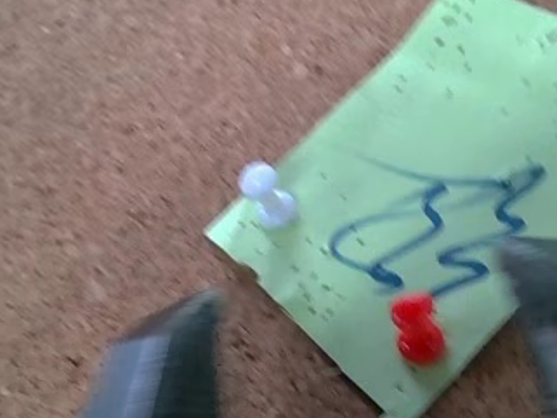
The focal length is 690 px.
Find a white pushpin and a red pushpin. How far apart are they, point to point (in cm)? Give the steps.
White pushpin: pixel (255, 177), depth ≈ 12.5 cm
Red pushpin: pixel (422, 346), depth ≈ 11.3 cm
Difference in the image plane ≈ 4.1 cm
Depth difference = 12.5 - 11.3 = 1.2 cm
Distance = √(difference in the image plane² + depth difference²) = √(4.1² + 1.2²) = 4.3 cm
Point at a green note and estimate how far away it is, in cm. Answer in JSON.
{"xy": [507, 113], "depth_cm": 13.3}
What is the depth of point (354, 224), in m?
0.127
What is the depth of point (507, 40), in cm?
14.1
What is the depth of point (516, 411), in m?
0.110
